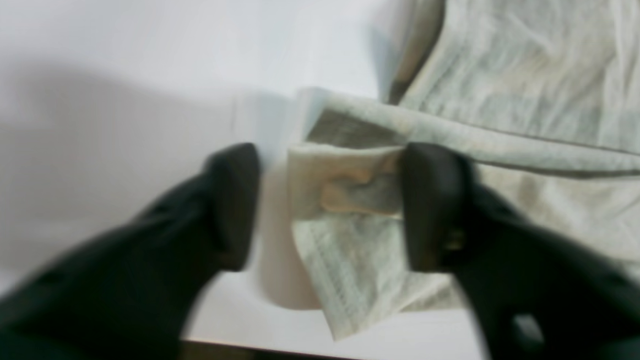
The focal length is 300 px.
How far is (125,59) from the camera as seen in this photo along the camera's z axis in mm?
103

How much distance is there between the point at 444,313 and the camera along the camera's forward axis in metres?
0.14

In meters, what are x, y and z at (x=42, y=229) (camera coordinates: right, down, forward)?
(-0.106, 0.019, 0.119)

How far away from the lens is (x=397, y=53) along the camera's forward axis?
0.11 m

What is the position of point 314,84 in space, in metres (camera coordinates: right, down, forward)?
(-0.002, -0.034, 0.107)

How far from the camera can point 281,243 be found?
12.1cm

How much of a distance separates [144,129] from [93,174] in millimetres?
26

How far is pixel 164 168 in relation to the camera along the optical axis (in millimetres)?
114

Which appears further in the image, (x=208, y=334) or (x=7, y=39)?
(x=208, y=334)

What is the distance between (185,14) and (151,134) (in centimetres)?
4.2

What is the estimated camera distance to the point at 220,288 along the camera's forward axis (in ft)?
0.43

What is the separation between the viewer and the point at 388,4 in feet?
0.33

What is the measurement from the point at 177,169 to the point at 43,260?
6.7 centimetres

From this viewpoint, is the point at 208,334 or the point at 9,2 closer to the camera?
the point at 9,2

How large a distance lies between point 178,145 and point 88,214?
0.04 m

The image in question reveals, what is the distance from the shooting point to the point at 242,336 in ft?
0.46

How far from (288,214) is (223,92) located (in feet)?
0.16

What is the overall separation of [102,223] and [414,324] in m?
0.14

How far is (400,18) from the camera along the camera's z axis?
0.336 ft

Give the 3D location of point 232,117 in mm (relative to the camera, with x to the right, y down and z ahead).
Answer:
(-31, -22, 110)
